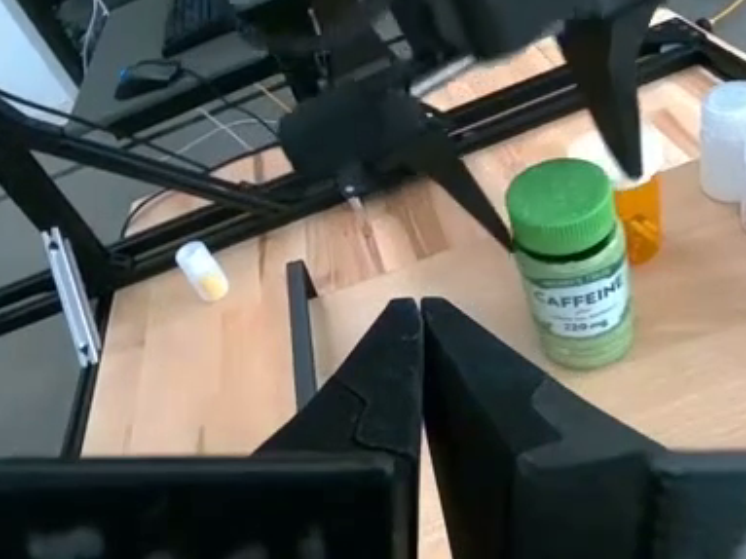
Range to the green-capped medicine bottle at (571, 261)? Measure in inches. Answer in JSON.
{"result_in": 10.3}

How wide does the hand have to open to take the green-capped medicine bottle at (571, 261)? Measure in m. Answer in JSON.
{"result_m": 0.045}

